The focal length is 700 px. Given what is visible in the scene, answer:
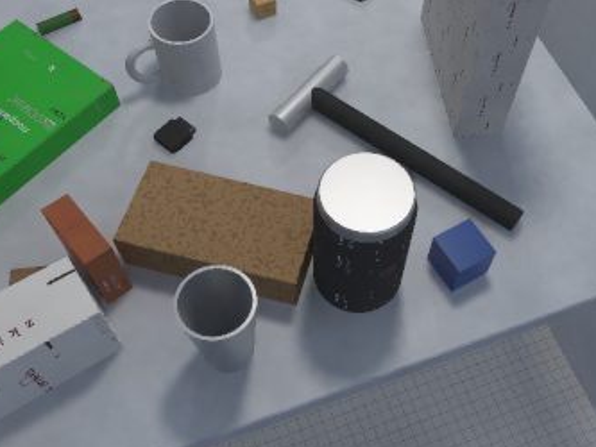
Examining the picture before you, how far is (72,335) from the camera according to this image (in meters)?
0.589

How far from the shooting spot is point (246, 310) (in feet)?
2.013

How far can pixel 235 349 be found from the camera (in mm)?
581

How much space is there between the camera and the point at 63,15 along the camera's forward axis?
2.809 feet

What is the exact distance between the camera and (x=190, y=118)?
2.598 ft

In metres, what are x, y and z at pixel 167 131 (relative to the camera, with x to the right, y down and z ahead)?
(-0.138, -0.097, 0.769)

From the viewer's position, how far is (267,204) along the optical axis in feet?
2.217

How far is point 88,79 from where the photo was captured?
0.780m

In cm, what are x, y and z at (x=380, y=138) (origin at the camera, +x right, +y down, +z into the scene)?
(8.7, -8.9, 74.5)

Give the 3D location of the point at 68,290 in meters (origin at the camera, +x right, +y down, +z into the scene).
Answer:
(-0.189, 0.056, 0.596)

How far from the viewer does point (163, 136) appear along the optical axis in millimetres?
765

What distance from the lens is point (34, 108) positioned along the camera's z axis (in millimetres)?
760
